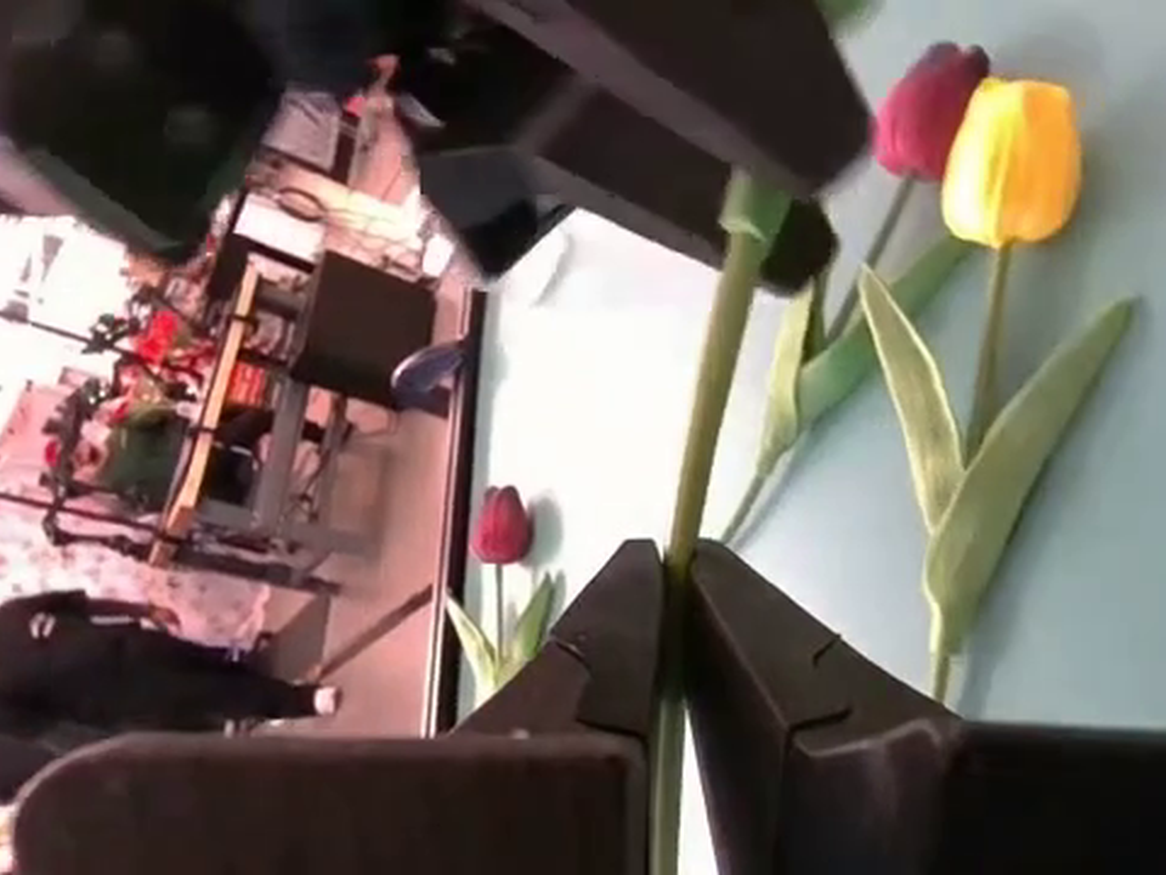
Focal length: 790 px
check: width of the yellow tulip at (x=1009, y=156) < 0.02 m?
No.
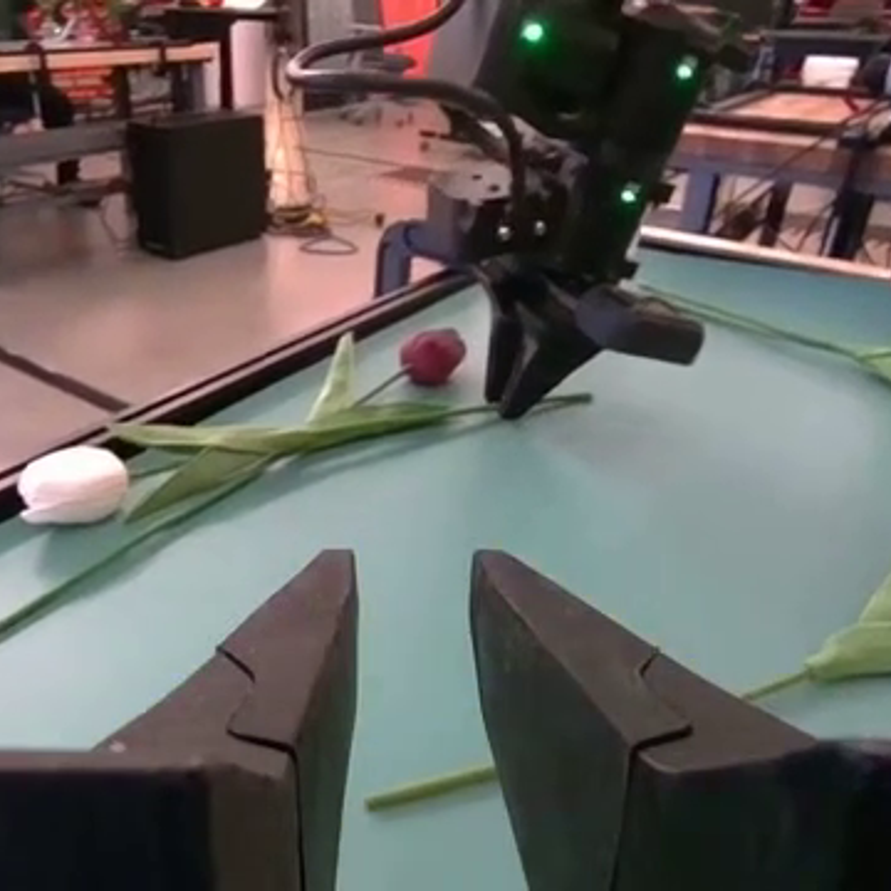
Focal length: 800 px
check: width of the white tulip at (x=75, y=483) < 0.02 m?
No.
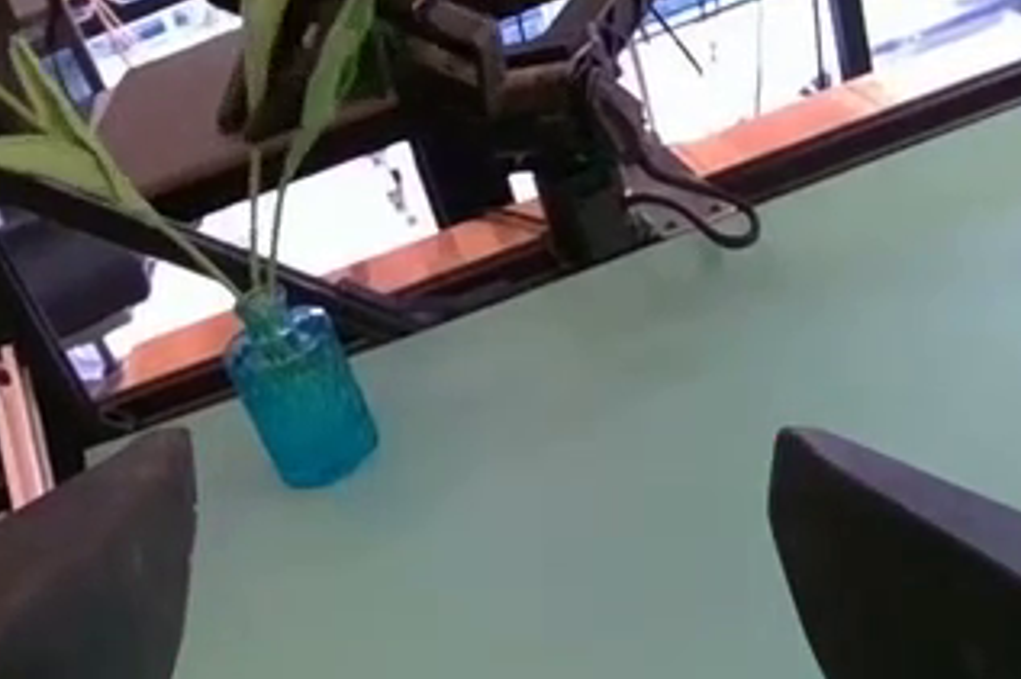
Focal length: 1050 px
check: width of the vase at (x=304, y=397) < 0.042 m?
No.
